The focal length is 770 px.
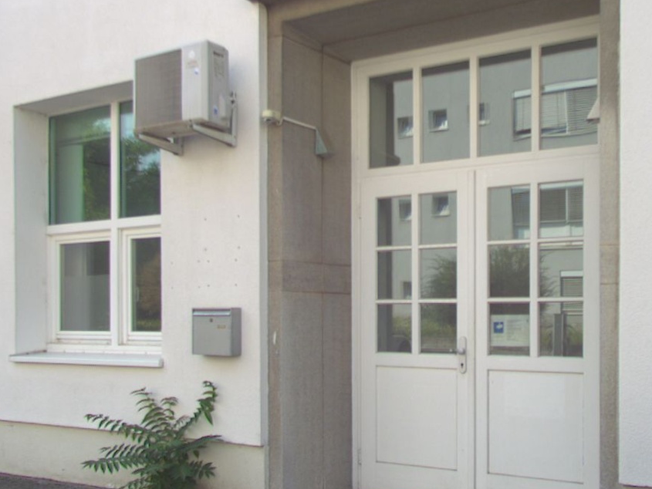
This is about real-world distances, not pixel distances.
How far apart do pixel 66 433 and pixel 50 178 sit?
2245 millimetres

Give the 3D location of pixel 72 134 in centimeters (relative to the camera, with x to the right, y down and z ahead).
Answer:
(-231, -96, 729)

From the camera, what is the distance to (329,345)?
18.3ft

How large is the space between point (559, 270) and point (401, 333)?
115 inches

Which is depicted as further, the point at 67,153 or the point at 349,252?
the point at 67,153

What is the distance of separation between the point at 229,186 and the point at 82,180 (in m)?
2.63

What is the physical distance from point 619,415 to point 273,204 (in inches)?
104

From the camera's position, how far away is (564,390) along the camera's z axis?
192 inches

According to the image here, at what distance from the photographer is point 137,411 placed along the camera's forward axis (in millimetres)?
5791

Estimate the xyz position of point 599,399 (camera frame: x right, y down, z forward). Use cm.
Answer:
(174, 96, 475)

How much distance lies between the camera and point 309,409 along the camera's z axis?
17.4ft

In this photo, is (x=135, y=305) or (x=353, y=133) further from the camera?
(x=135, y=305)

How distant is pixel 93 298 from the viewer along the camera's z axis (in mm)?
6724

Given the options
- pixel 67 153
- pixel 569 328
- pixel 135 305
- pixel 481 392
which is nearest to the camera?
pixel 481 392

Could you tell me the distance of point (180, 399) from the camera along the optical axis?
18.3ft

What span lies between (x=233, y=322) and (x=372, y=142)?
172 cm

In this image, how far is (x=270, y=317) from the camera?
5.26 metres

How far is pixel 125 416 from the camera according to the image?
19.2 ft

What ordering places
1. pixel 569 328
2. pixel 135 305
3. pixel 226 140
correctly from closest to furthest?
pixel 226 140, pixel 135 305, pixel 569 328

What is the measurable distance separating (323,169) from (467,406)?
1.93 m

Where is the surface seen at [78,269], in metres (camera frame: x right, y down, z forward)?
(-2.27, 0.23, 7.24)

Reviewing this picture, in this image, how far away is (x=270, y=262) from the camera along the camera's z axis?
17.3ft
